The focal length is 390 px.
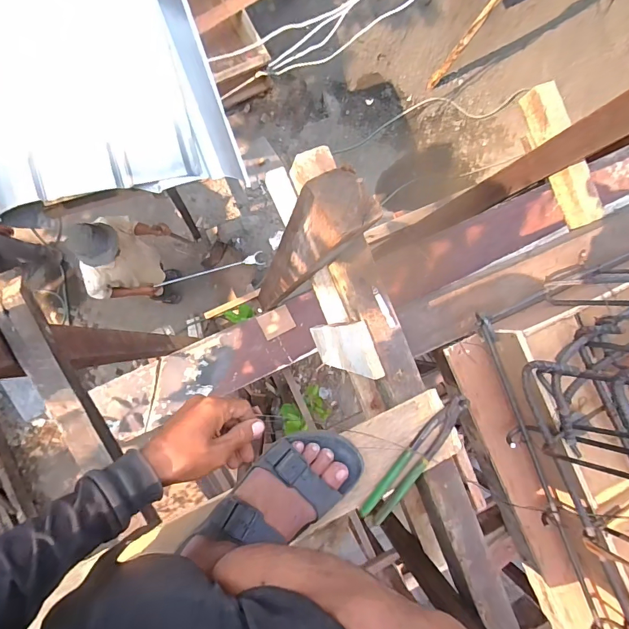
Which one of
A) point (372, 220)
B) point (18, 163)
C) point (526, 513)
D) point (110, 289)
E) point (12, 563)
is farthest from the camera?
point (110, 289)

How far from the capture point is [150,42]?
158.7 cm

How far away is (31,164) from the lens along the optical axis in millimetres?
1438

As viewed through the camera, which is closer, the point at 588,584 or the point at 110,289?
the point at 588,584

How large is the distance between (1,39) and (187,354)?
1.356m

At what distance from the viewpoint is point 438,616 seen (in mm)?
188

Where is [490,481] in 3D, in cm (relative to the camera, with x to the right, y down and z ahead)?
(33.3, 31.5, 74.5)

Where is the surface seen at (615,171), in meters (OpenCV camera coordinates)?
(1.278, -0.606, 1.678)

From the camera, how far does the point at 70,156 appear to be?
4.796ft

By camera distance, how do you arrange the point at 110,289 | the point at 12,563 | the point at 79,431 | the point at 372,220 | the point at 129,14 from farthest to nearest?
1. the point at 110,289
2. the point at 129,14
3. the point at 79,431
4. the point at 372,220
5. the point at 12,563

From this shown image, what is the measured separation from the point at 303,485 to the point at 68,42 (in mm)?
1894

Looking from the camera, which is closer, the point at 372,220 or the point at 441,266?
the point at 372,220

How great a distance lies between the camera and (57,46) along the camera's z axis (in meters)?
1.527

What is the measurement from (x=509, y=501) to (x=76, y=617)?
672 mm

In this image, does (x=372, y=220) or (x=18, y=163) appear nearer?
(x=372, y=220)

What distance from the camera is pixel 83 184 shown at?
1.495 metres

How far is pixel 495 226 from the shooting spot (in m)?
1.686

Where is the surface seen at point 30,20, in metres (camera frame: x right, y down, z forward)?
(-1.076, -1.112, 1.494)

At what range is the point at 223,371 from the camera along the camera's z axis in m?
1.488

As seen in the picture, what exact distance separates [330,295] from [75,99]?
4.688 feet

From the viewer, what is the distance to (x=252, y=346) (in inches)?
59.26

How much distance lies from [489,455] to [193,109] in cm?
162.2

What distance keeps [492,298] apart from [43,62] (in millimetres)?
1825
